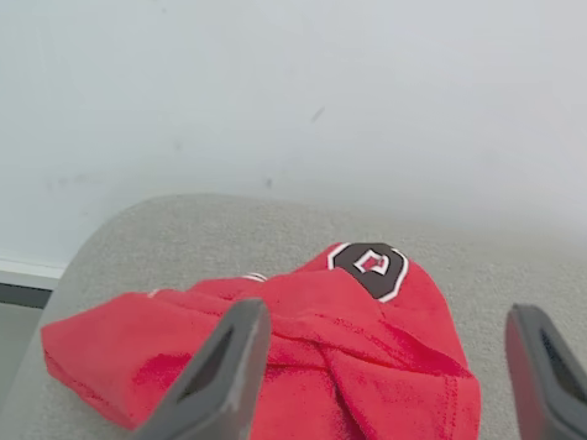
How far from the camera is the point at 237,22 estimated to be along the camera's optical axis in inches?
17.86

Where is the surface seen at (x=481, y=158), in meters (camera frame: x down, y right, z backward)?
(-0.053, 0.158, -0.504)

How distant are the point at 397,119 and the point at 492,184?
4.27 inches

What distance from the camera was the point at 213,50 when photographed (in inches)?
18.51

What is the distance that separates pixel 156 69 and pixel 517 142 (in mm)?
287

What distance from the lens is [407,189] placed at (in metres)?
0.538

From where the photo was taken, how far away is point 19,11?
470 mm

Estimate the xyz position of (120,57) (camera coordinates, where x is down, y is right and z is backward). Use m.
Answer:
(-0.117, -0.124, -0.482)

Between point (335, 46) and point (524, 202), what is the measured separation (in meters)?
0.221

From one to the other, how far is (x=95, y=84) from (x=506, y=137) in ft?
1.056

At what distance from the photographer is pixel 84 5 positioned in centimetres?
46.0

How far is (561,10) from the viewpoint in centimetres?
41.1

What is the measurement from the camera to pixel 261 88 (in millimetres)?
486

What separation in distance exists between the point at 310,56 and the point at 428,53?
8.6cm

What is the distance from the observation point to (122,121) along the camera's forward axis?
0.518 m

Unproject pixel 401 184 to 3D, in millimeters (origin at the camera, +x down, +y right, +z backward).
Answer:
(-31, 94, -536)

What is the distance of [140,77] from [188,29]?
0.058 m

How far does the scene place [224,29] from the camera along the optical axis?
0.457 meters
